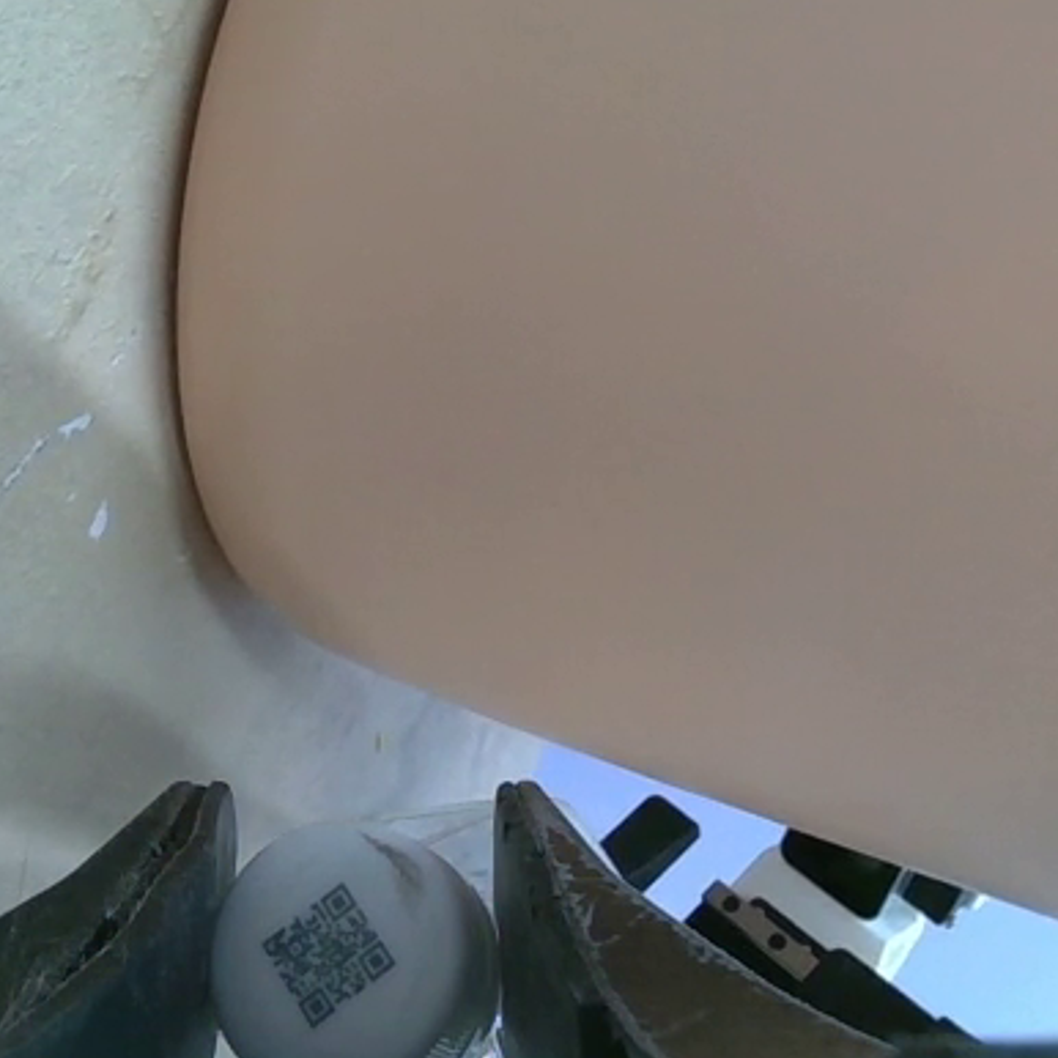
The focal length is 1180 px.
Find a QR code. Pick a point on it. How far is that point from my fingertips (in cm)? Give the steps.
Where the fingertips would meet: at (363, 798), depth: about 14.8 cm
QR code: at (330, 952), depth: about 11.9 cm
Ahead = object depth - fingertip depth = 11.9 - 14.8 = -2.9 cm
Right of the fingertips: about -0.2 cm
Down from the fingertips: about 1.1 cm
Total distance = sqrt(ahead^2 + right^2 + down^2) = sqrt((-2.9)^2 + (-0.2)^2 + 1.1^2) = 3.1 cm
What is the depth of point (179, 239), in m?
0.217
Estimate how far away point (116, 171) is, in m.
0.194
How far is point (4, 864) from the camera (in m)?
0.220
